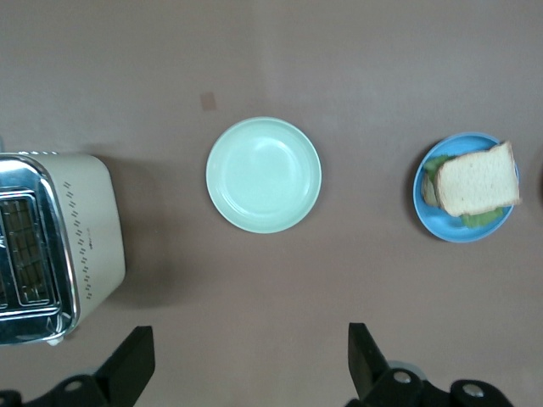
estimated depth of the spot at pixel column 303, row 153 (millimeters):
579
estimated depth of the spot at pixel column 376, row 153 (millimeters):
599
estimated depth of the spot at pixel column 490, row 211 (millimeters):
590
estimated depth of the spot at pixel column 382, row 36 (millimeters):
566
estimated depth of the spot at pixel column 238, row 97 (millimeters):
569
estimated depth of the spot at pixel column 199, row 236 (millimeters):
606
